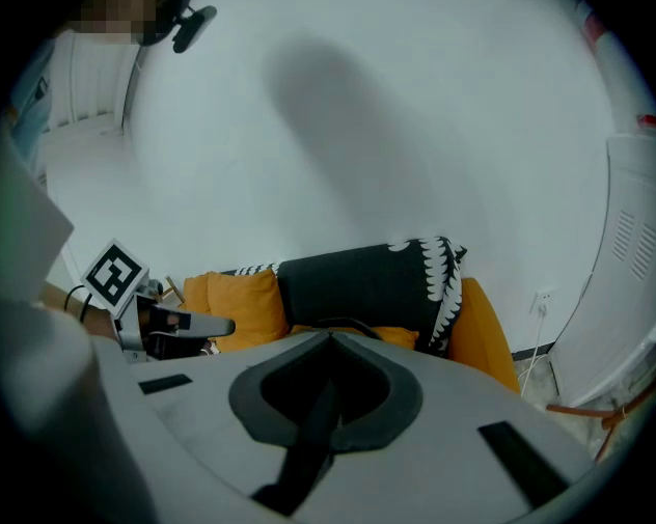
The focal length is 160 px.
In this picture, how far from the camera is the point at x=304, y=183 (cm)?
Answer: ~36.0 cm
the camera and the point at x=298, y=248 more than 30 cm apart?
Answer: yep
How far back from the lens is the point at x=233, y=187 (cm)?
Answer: ~45.7 cm
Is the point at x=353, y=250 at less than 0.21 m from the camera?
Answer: nope
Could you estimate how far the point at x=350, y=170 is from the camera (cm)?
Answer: ~30.6 cm
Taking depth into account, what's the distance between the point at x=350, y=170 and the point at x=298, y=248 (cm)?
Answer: ~26.8 cm
